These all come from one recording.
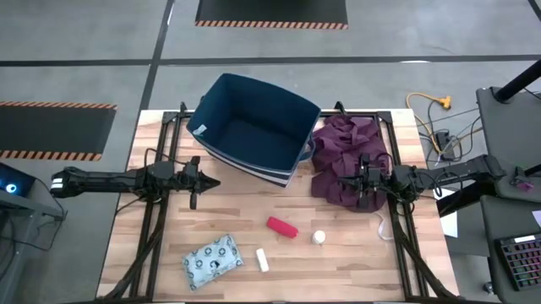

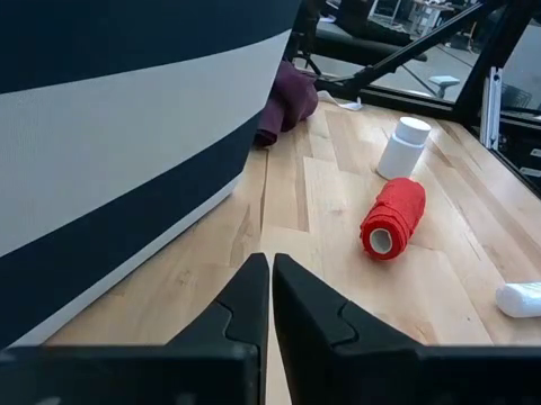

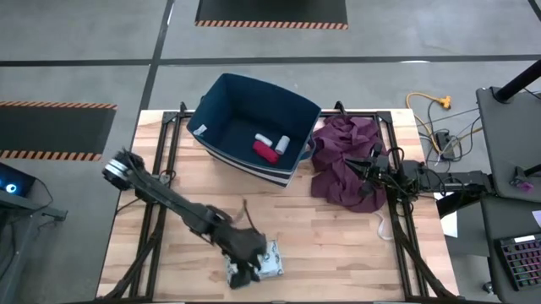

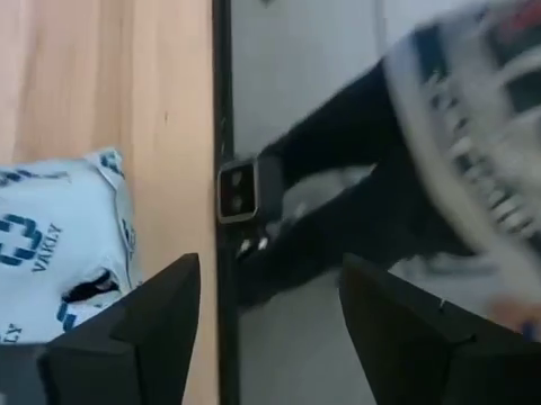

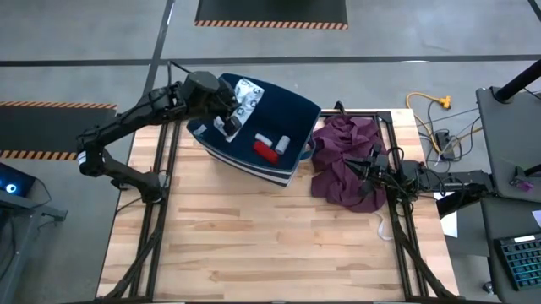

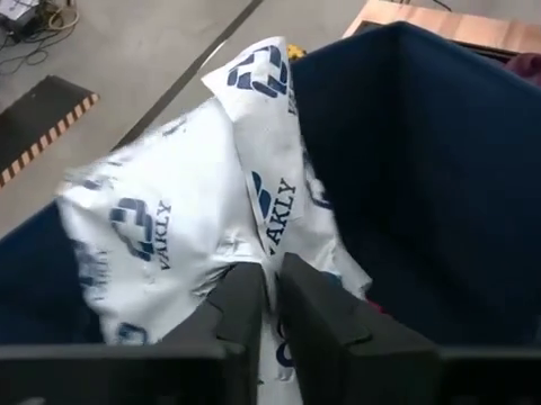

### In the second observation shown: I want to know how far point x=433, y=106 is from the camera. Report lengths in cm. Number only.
73.5

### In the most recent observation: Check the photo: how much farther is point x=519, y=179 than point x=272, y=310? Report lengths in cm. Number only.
19.4

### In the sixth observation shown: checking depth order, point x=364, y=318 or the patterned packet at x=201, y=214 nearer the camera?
point x=364, y=318

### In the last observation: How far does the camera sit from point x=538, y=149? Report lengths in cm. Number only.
28.0

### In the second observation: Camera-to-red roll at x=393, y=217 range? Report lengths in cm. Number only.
31.6

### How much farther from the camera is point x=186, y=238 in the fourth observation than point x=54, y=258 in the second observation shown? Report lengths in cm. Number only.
18.7

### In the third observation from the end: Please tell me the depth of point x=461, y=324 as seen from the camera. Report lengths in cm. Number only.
6.7

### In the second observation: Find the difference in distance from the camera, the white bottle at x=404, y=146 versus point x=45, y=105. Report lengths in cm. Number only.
34.0

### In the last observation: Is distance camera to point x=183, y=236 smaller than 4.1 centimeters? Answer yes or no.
no

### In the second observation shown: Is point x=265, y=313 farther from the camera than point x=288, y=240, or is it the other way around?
point x=288, y=240

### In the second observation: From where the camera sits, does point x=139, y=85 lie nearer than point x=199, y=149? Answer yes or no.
yes

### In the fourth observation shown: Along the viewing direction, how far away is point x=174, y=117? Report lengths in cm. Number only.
37.1

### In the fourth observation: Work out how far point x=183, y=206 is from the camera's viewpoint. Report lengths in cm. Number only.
35.1

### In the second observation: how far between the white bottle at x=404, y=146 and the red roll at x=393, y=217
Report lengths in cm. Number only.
16.6

